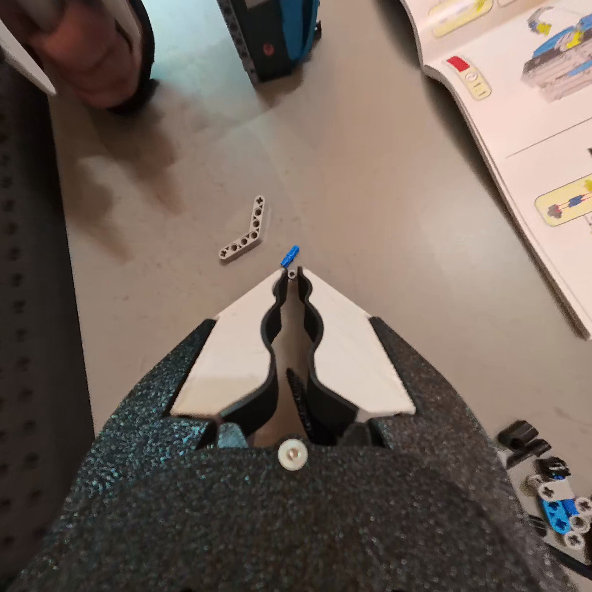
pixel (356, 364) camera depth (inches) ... 3
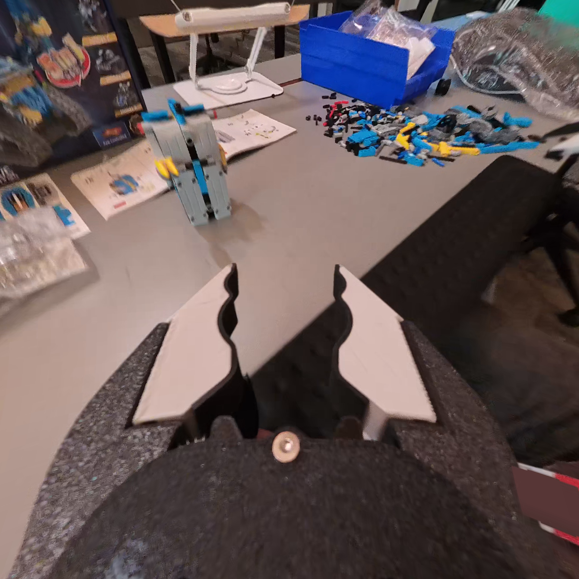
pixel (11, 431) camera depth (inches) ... 7
